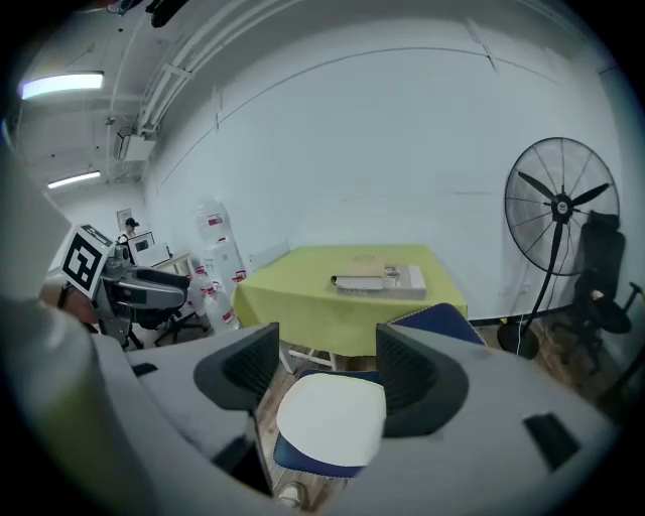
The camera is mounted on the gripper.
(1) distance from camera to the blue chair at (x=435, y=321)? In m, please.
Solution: 0.307 m
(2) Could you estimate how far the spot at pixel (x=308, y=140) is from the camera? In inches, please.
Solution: 39.7 in
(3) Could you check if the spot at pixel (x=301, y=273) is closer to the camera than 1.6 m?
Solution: Yes
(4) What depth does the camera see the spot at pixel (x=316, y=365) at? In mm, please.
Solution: 1031 mm
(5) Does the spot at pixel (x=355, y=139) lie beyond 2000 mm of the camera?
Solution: No
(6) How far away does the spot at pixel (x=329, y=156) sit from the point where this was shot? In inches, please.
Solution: 39.5 in
